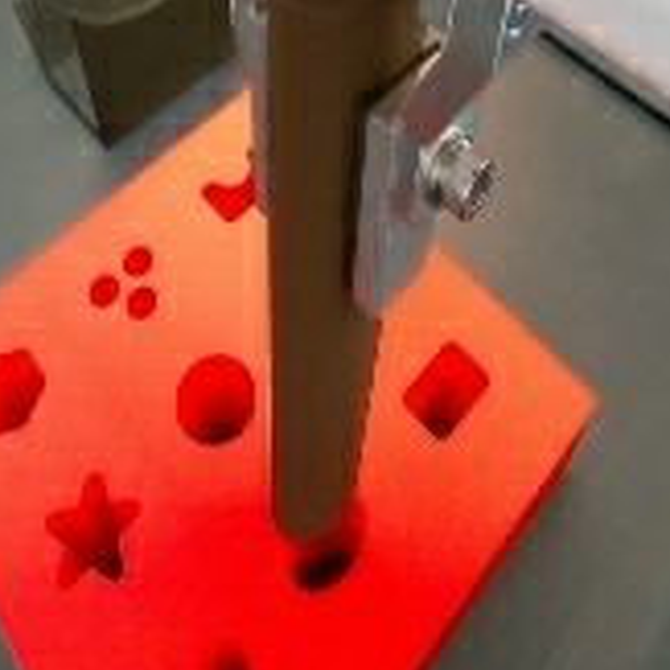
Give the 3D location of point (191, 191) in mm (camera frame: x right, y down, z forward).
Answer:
(-76, -56, 335)

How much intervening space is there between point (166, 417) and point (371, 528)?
0.312ft

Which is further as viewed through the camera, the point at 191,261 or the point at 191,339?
the point at 191,261

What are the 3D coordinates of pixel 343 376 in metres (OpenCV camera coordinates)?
(0.002, 0.008, 0.171)

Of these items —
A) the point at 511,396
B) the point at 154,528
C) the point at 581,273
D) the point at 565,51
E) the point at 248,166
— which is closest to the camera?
the point at 154,528

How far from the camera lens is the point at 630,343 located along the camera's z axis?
36.0 cm

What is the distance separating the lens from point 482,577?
26.0 cm

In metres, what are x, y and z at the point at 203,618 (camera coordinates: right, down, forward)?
(-0.050, 0.080, 0.237)

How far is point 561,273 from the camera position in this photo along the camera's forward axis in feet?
1.251

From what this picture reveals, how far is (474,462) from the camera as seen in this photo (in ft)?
0.887

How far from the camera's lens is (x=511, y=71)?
0.464 metres

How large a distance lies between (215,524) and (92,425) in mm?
66

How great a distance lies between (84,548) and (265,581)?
0.272 feet

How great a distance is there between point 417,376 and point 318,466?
0.105 metres

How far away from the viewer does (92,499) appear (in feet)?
0.865

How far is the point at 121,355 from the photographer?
11.36 inches

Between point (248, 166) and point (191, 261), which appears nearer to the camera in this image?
point (191, 261)

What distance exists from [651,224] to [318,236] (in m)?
0.326

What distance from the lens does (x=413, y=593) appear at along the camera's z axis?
24.5cm

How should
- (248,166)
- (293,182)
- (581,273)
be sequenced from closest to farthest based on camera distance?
(293,182)
(248,166)
(581,273)

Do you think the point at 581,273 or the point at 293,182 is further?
the point at 581,273

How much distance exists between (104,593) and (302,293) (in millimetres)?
144

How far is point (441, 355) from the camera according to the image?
0.298m
